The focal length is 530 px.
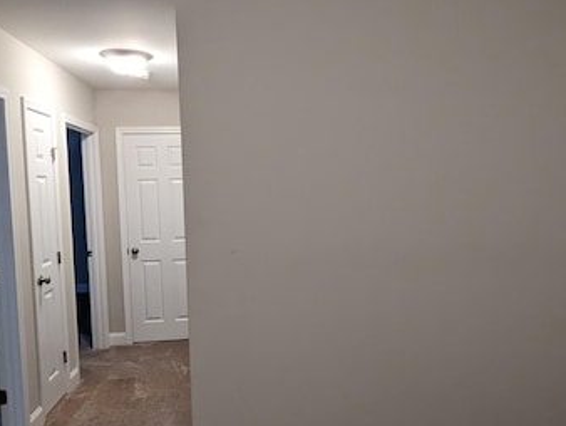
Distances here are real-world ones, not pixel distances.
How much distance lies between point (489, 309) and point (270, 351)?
0.84 metres

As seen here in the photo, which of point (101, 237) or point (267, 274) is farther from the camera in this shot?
point (101, 237)

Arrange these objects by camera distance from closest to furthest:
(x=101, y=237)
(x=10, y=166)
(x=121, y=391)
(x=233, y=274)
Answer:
(x=233, y=274), (x=10, y=166), (x=121, y=391), (x=101, y=237)

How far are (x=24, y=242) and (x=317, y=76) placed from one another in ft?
7.27

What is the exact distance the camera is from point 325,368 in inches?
75.7

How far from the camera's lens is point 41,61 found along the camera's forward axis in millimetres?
3595

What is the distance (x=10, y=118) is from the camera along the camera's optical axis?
3077mm

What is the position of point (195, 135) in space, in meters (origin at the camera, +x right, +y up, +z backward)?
(-0.30, 0.26, -1.83)

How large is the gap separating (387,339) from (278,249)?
531 mm

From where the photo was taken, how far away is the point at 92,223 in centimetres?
487

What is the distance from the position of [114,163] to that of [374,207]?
361 cm

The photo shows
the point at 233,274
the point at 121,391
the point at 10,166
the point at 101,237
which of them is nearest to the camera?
the point at 233,274

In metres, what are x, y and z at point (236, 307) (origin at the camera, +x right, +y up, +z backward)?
(-0.16, -0.34, -1.88)

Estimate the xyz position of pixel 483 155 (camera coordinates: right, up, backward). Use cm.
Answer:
(75, 21, -193)

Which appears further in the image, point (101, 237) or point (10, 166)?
point (101, 237)

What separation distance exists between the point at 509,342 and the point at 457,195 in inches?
23.9

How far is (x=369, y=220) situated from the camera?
1.91 m

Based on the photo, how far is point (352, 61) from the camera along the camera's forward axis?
6.14 ft

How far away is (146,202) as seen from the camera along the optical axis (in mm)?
5032

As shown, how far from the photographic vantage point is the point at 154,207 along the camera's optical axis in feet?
16.5

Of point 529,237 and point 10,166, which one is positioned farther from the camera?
point 10,166

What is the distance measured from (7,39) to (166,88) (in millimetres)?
1835

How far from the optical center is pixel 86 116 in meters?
4.63
